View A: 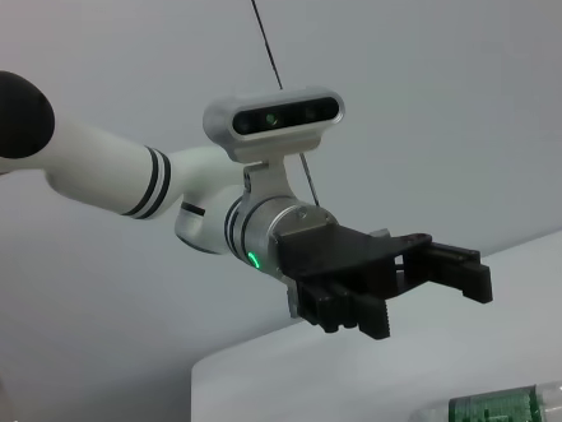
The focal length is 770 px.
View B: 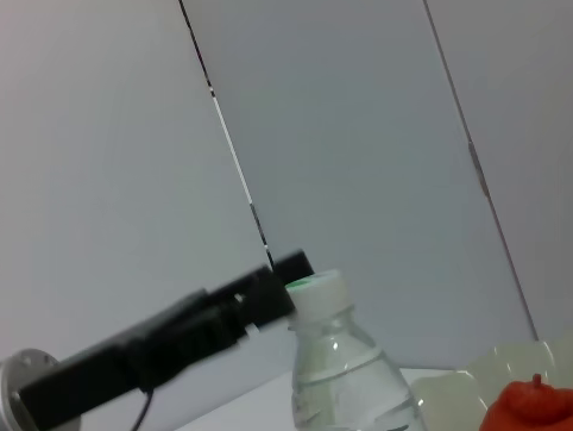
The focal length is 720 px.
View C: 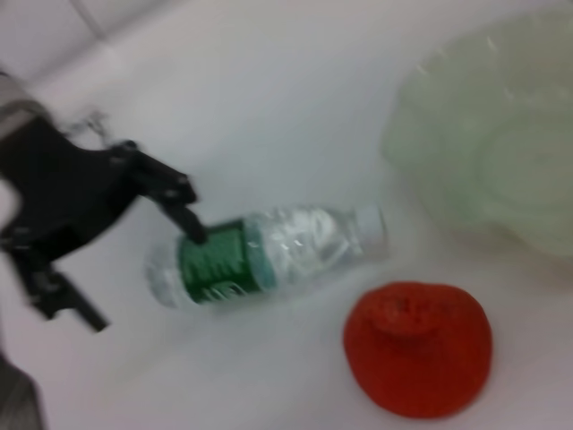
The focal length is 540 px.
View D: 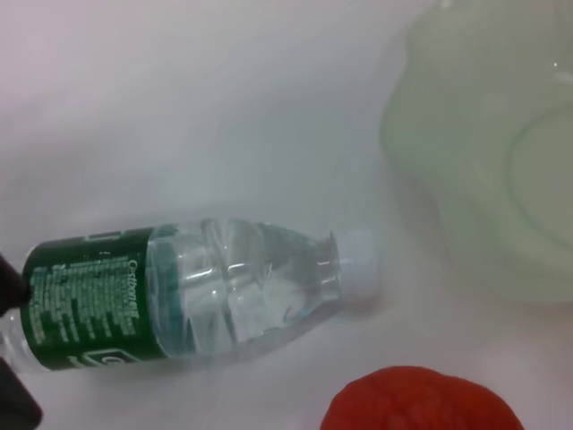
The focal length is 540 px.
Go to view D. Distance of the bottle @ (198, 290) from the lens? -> 225 mm
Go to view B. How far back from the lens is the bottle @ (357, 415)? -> 317 mm
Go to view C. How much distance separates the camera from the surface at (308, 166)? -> 494 mm
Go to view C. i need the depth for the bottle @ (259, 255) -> 385 mm
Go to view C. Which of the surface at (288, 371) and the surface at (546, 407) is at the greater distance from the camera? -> The surface at (288, 371)
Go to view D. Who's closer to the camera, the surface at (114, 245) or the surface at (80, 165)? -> The surface at (114, 245)
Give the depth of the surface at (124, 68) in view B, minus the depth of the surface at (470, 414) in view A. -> 447 mm
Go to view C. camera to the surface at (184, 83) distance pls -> 641 mm
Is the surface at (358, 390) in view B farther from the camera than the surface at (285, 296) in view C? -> No
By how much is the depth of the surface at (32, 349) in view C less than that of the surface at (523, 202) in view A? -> 478 mm
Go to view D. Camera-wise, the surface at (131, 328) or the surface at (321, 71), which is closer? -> The surface at (131, 328)
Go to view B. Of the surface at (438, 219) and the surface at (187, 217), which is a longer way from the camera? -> The surface at (187, 217)
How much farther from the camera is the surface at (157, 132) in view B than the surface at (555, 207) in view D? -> 650 mm
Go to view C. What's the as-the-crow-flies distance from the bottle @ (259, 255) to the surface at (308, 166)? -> 137 mm
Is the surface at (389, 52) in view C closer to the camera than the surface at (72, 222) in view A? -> Yes
